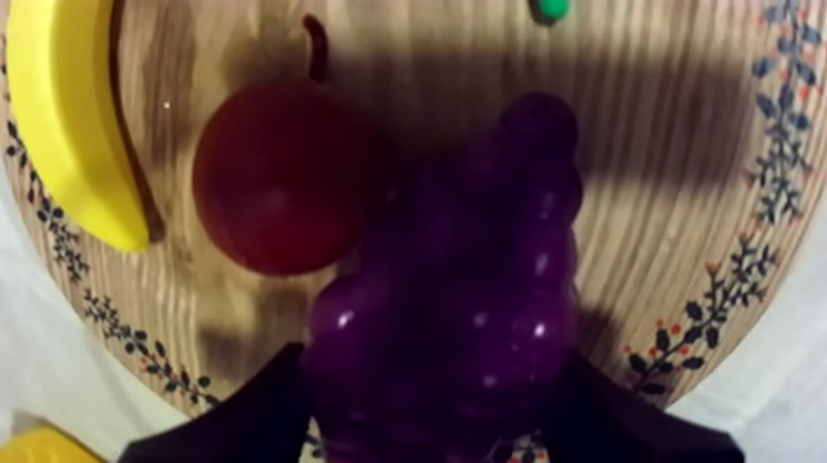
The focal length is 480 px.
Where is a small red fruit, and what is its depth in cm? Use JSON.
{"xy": [283, 179], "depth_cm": 10.2}
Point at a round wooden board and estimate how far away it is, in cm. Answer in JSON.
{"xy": [689, 160], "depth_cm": 12.3}
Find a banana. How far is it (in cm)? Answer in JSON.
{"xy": [68, 110], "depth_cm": 12.1}
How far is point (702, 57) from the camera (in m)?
0.112
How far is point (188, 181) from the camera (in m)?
0.157
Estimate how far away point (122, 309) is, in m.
0.181
